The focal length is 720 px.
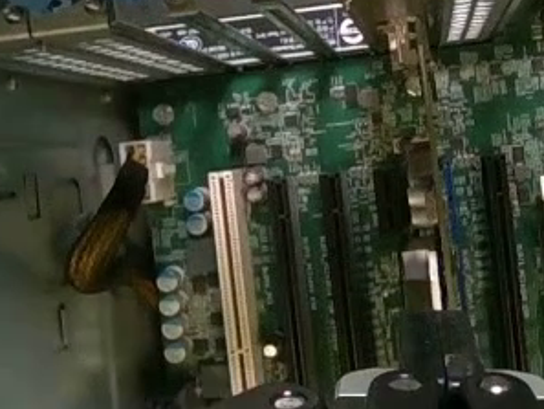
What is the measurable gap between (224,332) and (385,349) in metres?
0.063

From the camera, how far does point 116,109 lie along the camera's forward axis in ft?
0.967

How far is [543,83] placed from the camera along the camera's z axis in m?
0.260

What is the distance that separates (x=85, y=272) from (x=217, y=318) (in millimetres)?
74

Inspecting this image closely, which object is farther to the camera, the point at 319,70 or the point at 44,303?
the point at 319,70

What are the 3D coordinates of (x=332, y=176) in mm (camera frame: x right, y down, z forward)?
(24, -11, 278)

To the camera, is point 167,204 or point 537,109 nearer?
point 537,109

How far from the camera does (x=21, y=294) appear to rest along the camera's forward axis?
0.225m

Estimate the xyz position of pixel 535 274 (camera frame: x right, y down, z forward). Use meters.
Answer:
(0.099, 0.027, 0.265)

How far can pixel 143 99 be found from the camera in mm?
294

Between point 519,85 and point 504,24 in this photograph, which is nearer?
point 504,24

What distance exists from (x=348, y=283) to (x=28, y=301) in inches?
4.45

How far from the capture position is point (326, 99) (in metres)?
0.279

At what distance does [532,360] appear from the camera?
26.7 cm

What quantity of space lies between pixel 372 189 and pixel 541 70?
7.9 centimetres

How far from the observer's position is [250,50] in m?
0.242

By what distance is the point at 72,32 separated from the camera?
0.596 feet
